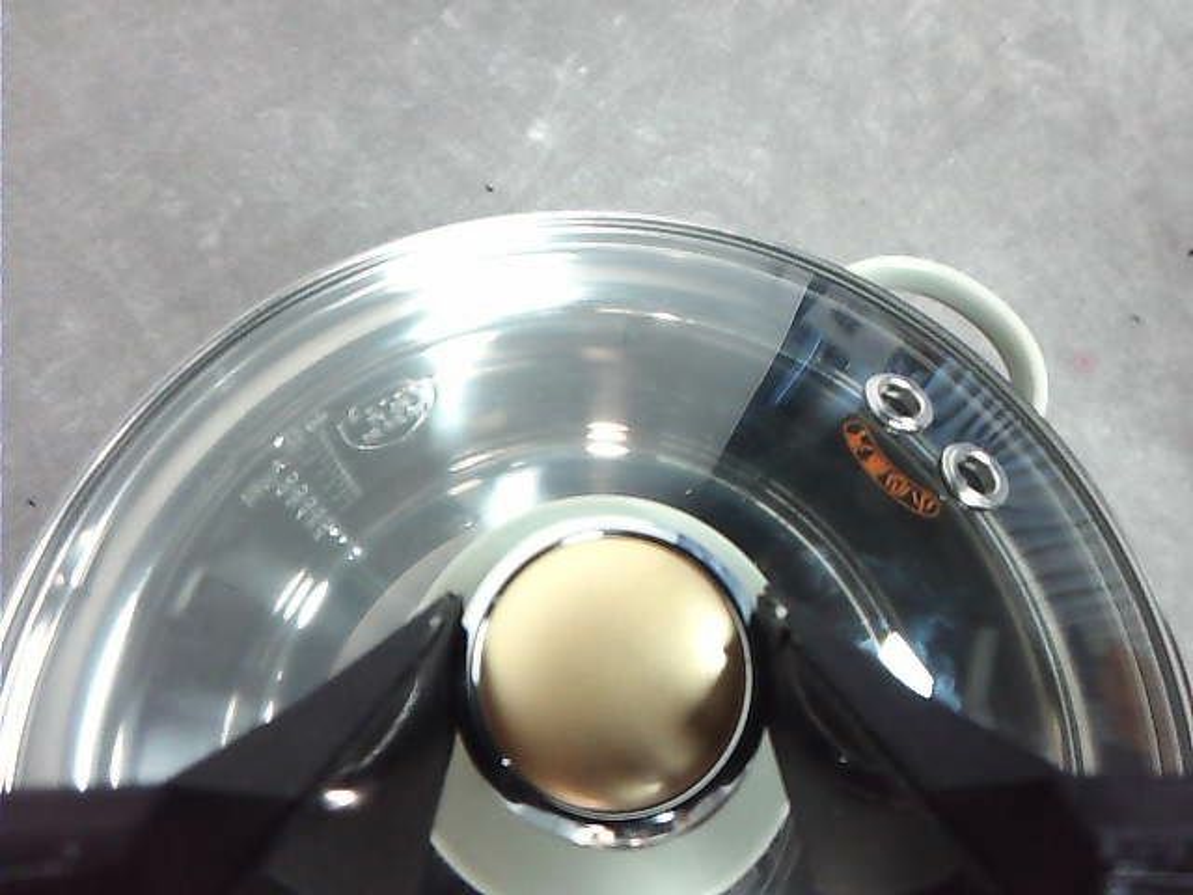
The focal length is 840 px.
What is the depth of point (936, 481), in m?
0.202
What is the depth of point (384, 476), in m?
0.218
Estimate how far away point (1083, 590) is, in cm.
18.8
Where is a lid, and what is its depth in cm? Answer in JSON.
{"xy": [478, 373], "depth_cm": 21.3}
